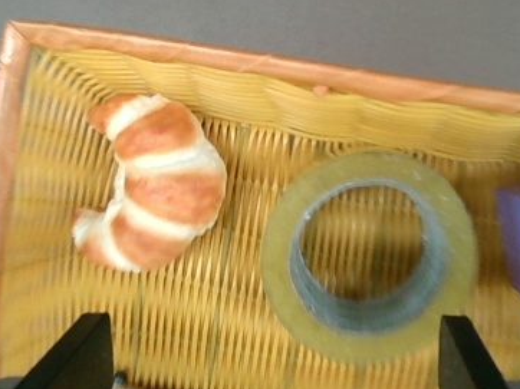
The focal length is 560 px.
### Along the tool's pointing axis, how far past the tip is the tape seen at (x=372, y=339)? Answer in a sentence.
Depth-wise, along the approach, the tape seen at (x=372, y=339) lies in front of the fingers by 4.7 in.

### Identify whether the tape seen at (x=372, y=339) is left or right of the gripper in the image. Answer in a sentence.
With respect to the fingers, the tape seen at (x=372, y=339) is located on the right.

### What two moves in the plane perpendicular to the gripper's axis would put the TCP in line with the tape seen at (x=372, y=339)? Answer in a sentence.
In the end effector's frame, pointing the fingers straight at the tape seen at (x=372, y=339) calls for a shift of 1.7 in right and 2.1 in down.

